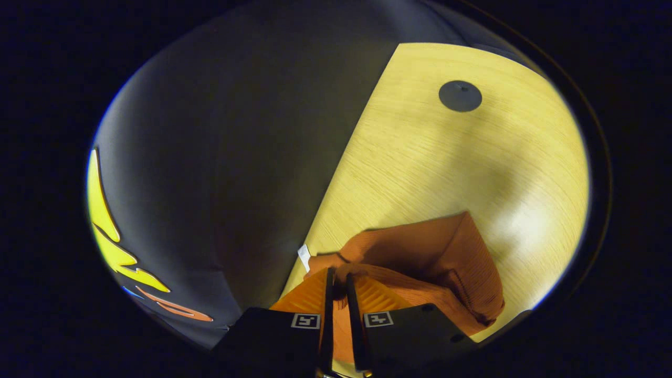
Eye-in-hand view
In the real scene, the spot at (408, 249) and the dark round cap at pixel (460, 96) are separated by 23.9 cm, point to point.
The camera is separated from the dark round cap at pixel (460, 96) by 13.8 cm.
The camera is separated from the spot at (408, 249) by 18.3 cm.
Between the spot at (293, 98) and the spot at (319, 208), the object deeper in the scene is the spot at (319, 208).
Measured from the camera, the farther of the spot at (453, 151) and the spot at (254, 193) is the spot at (254, 193).
